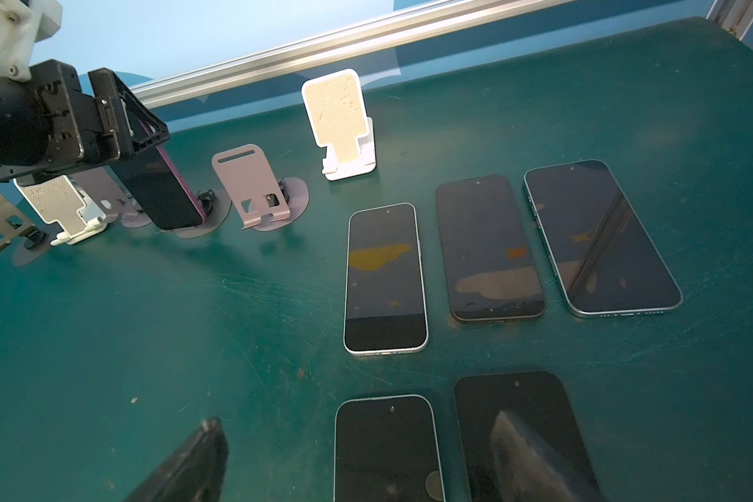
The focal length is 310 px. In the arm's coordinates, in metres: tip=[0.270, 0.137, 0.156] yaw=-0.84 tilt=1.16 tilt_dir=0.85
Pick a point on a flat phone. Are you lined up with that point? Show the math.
Flat phone: at (387, 474)
Going straight down, the gripper lands at: (406, 478)
Error right in the picture ≈ -0.012 m
Error up in the picture ≈ 0.003 m
Picture right, in the arm's axes = (cos(yaw), sin(yaw)) = (cos(-0.84), sin(-0.84)) = (0.667, -0.745)
Picture up, in the arm's axes = (-sin(yaw), cos(yaw)) = (0.745, 0.667)
Move = error right × picture right + error up × picture up = -0.012 × (0.667, -0.745) + 0.003 × (0.745, 0.667) = (-0.006, 0.011) m
New position = tip + move = (0.270, 0.137) + (-0.006, 0.011) = (0.264, 0.148) m
Length of the move = √((-0.006)² + 0.011²) = 0.013 m
Lined up (within 0.02 m)? 0.013 < 0.02, so yes
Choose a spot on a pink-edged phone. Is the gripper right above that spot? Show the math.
Pink-edged phone: at (162, 191)
Going straight down, the gripper lands at: (406, 478)
Error right in the picture ≈ -0.233 m
Error up in the picture ≈ 0.249 m
Picture right, in the arm's axes = (cos(yaw), sin(yaw)) = (cos(-0.84), sin(-0.84)) = (0.667, -0.745)
Picture up, in the arm's axes = (-sin(yaw), cos(yaw)) = (0.745, 0.667)
Move = error right × picture right + error up × picture up = -0.233 × (0.667, -0.745) + 0.249 × (0.745, 0.667) = (0.030, 0.340) m
New position = tip + move = (0.270, 0.137) + (0.030, 0.340) = (0.300, 0.477) m
Length of the move = √(0.030² + 0.340²) = 0.341 m
Lined up (within 0.02 m)? 0.341 ≥ 0.02, so no
